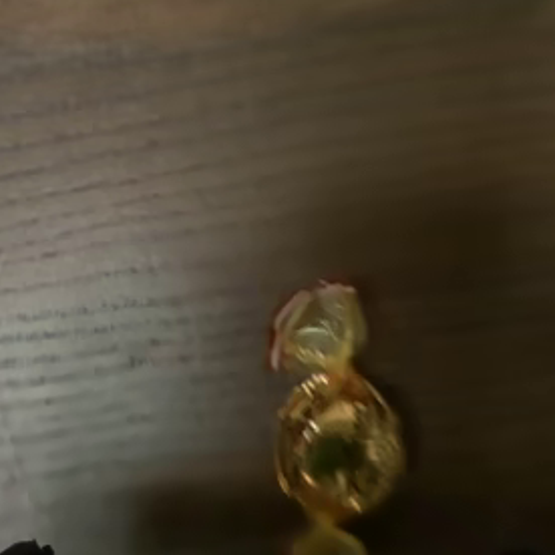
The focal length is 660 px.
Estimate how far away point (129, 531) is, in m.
0.125
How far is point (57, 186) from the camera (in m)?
0.123
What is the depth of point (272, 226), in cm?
12.4
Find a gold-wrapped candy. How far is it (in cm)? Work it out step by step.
Pixel: (340, 451)
Edges: (277, 444), (398, 427)
Size in pixels = sqrt((398 - 277)^2 + (444 - 427)^2) = 122 px
Physical size ≈ 2.2 cm
Distance = focal length * physical size / size in pixels = 660 * 2.2 / 122 = 11.9 cm
